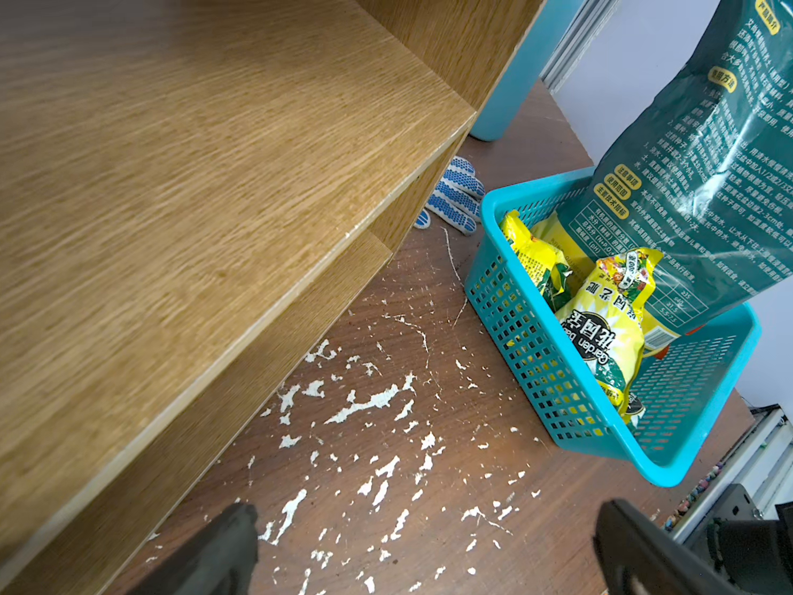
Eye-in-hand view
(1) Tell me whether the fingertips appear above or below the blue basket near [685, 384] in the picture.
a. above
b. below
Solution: b
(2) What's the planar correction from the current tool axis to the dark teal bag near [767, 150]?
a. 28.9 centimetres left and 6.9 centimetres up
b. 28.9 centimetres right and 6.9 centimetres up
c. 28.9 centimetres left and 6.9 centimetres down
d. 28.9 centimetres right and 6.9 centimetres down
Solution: b
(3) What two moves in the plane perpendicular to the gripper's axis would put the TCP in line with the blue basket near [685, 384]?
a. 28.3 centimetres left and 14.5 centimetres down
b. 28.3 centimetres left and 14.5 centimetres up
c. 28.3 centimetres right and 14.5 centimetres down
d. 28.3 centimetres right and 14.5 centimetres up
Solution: c
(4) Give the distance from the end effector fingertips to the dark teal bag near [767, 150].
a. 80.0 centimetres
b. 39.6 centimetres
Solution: b
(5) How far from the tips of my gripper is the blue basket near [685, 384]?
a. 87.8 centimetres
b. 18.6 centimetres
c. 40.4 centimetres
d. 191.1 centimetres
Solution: c
